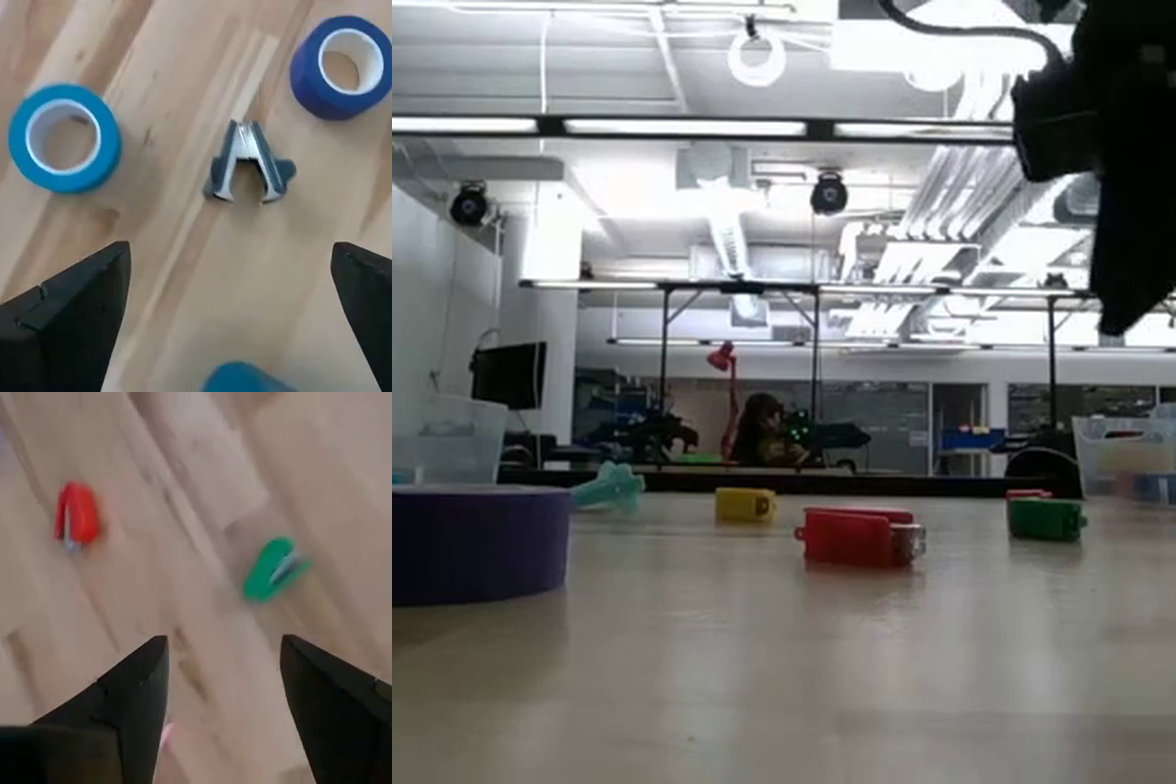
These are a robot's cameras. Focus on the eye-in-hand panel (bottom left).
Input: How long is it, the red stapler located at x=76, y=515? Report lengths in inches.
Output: approx. 1.7 inches
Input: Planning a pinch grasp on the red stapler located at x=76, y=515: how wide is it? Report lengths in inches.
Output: approx. 1.1 inches
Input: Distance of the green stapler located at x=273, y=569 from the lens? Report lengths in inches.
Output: approx. 7.5 inches
